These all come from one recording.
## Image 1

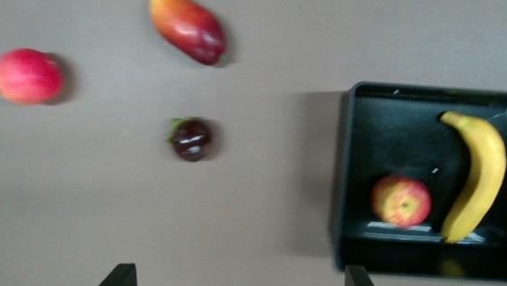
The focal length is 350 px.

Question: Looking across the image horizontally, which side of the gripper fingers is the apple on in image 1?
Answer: Right

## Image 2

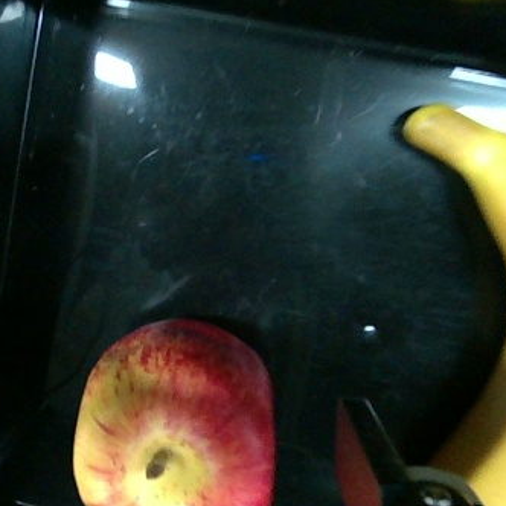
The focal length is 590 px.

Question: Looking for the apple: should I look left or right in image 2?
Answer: Left

